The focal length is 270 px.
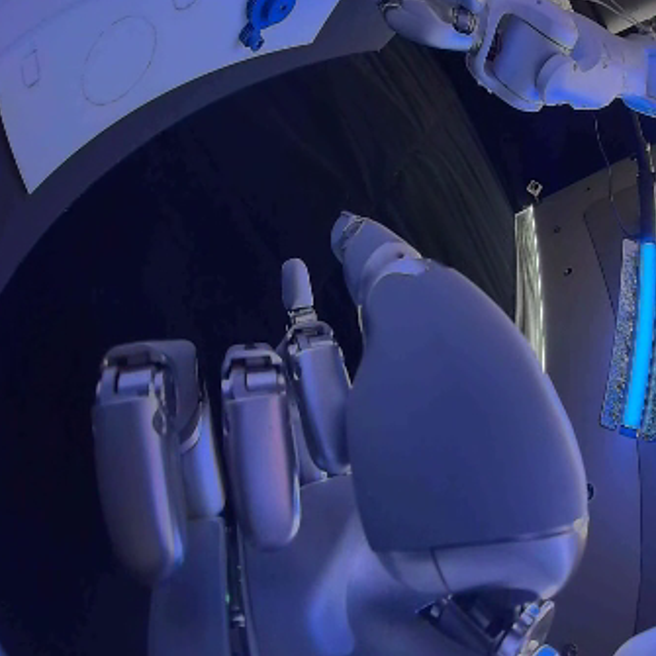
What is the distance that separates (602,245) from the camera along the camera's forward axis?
122.7 cm

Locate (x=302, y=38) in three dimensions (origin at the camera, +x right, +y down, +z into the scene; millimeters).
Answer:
(-50, -332, 296)

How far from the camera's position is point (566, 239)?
1.581 m

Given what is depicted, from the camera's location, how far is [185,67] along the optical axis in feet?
0.624

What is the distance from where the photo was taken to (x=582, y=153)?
149.4cm

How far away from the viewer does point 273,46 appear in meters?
0.269

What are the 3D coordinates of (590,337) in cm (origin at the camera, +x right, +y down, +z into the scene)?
(157.7, 6.4, 109.8)

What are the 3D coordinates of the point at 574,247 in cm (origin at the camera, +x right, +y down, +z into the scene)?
(193.4, -51.0, 146.9)

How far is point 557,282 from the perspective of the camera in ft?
4.939

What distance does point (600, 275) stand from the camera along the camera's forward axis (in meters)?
1.174

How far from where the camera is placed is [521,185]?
2.190 m

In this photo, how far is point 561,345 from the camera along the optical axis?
1.275 m
